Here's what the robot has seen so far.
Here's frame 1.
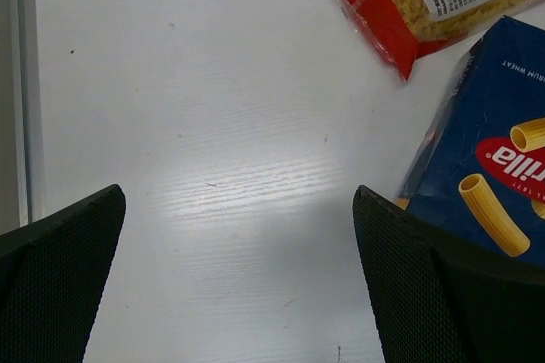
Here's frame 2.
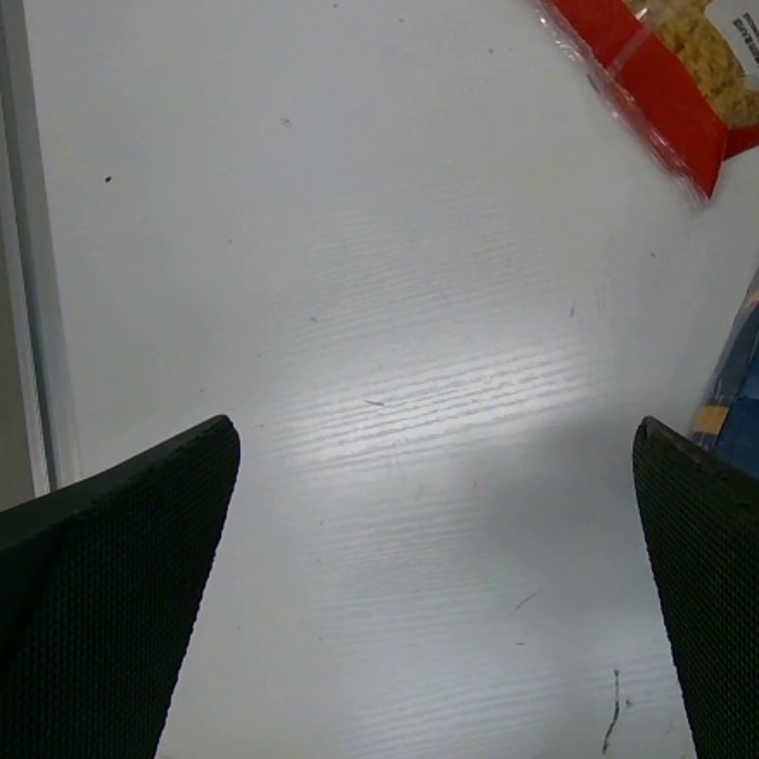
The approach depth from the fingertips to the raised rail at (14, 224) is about 0.24 m.
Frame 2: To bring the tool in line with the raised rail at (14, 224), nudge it left.
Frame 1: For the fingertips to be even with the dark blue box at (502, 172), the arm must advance 0.08 m.
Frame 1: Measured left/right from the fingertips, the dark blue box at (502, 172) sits 0.18 m right.
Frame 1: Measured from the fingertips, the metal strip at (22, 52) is 0.40 m away.
